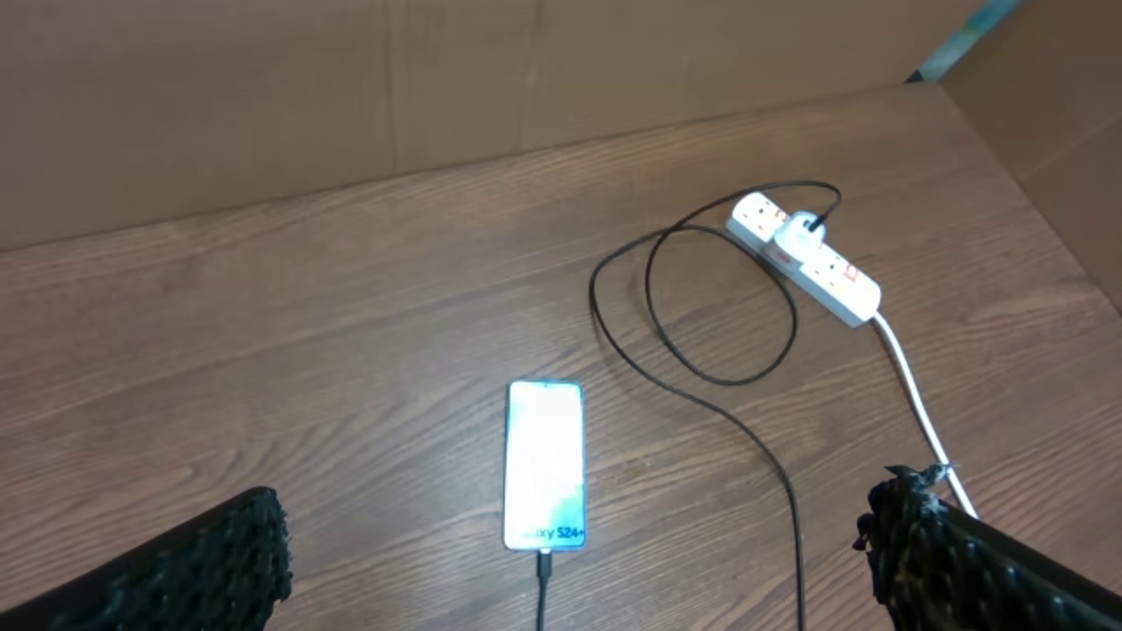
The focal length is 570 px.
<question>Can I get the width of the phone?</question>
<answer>2.9 inches</answer>
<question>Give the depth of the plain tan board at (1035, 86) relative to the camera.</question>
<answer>32.6 inches</answer>
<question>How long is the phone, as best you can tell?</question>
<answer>6.2 inches</answer>
